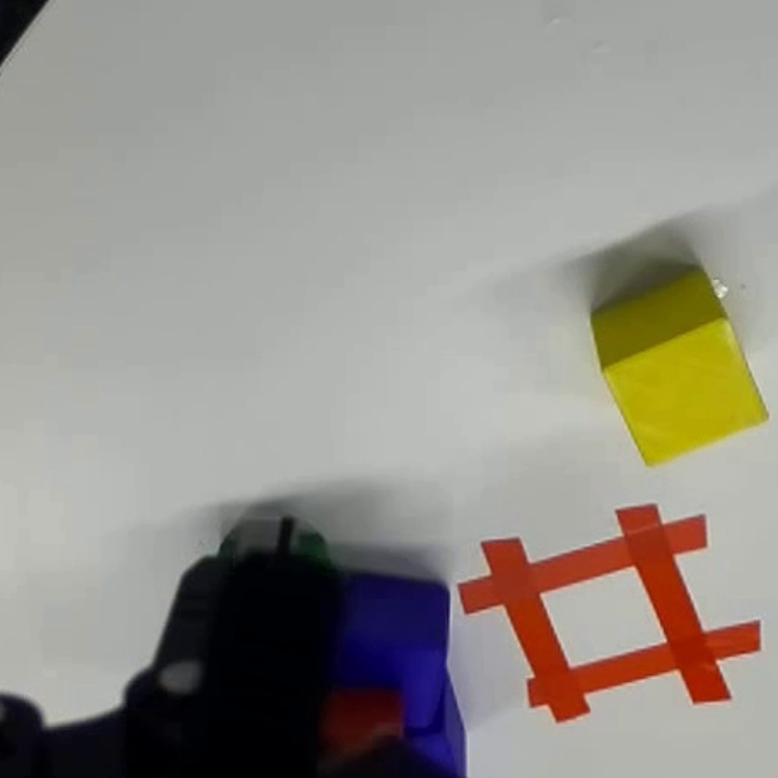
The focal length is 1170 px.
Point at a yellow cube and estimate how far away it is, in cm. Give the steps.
Location: (667, 350)
Edge pixels: (643, 294), (707, 443)
Apparent span = √((707 - 643)² + (443 - 294)²) = 162 px
True span ≈ 6.4 cm
Depth = focal length · true span / apparent span = 1170 · 6.4 / 162 = 46.2 cm
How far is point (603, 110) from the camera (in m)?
0.44
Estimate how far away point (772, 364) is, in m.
0.49
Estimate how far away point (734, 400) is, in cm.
44.2
